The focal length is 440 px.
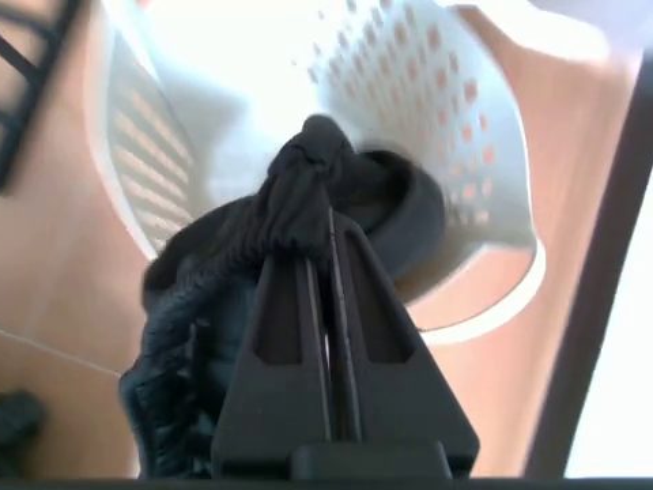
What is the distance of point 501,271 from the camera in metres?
0.752

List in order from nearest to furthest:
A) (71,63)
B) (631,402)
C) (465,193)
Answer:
(465,193) < (631,402) < (71,63)

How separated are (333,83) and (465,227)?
0.312m

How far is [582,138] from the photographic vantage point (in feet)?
2.608

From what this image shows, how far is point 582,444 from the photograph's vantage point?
25.41 inches

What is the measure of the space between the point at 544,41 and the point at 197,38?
0.616 m

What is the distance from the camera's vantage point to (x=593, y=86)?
80.7 centimetres

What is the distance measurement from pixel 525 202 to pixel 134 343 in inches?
22.64

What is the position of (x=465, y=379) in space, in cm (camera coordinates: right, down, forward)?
(21.9, 21.3, 72.7)

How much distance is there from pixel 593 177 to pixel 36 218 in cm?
92.7

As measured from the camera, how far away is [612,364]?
0.650 m

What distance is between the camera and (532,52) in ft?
2.650

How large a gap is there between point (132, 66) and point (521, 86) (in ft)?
2.145

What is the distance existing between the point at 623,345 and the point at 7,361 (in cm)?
90.7

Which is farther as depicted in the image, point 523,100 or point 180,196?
point 523,100

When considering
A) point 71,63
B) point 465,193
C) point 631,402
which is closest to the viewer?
point 465,193

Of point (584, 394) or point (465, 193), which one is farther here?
point (584, 394)

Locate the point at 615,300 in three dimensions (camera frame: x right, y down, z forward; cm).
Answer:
(41.7, 8.0, 68.5)

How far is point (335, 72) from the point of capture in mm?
634

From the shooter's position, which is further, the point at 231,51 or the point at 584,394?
the point at 584,394

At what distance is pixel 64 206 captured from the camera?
67.9 cm

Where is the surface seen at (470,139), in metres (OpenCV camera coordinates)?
(0.155, -0.115, 0.501)

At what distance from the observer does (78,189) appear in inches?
26.93
